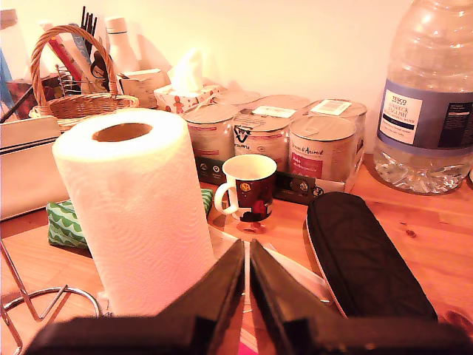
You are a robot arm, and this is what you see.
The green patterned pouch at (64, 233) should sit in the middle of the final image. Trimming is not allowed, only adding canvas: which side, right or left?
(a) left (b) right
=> a
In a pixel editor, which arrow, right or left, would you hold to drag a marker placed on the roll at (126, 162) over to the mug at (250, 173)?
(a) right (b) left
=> a
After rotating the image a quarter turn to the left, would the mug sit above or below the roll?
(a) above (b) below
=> a
